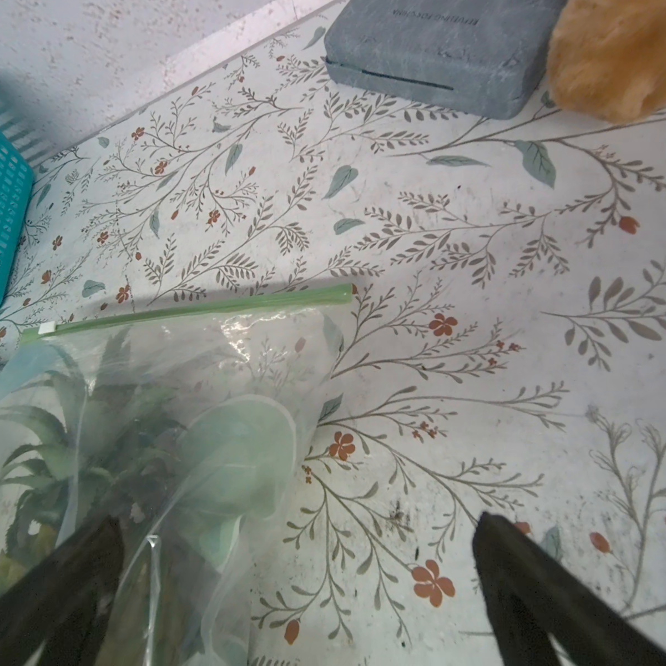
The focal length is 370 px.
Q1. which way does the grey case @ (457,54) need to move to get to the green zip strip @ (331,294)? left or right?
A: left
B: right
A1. A

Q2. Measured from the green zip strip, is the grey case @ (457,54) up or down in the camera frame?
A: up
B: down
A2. A

